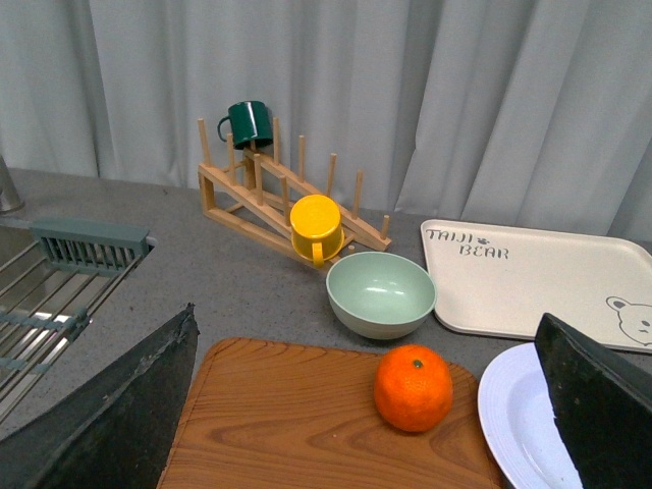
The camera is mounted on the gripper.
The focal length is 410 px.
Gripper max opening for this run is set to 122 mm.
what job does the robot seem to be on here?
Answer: Probably tidying or sorting kitchen items
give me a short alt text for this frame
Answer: Wrist-camera view of a tabletop with mugs on a wooden rack, a bowl, an orange, a plate and trays.
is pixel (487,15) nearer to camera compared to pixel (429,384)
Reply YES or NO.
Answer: NO
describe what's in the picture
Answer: Between two dark gripper fingers there's a grey table with a wooden board, an orange, a pale green bowl, a white plate, a cream bear-print tray, a metal rack at the left, and a wooden peg rack with a green and a yellow mug, all in front of a grey curtain.
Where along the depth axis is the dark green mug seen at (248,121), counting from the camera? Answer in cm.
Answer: Roughly 65.8 cm.
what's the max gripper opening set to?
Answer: 122 mm
